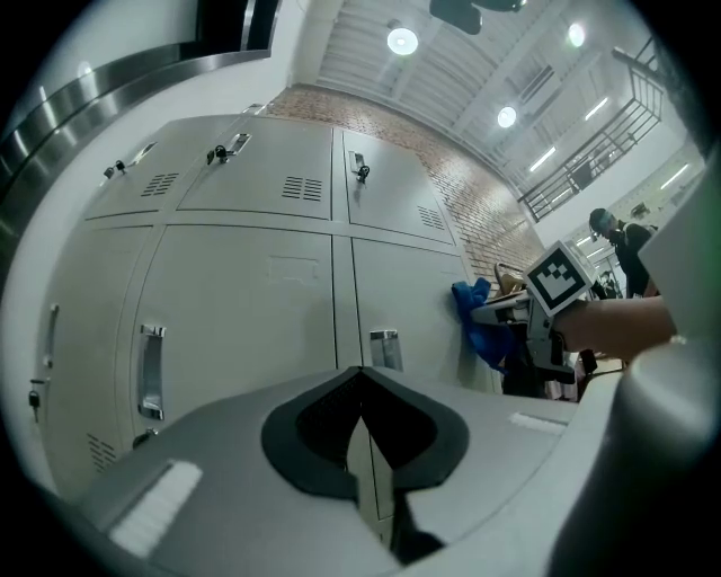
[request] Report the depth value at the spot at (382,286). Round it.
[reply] 0.25 m
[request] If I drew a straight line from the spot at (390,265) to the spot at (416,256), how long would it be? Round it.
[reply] 0.07 m
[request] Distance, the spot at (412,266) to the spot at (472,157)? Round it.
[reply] 4.85 m
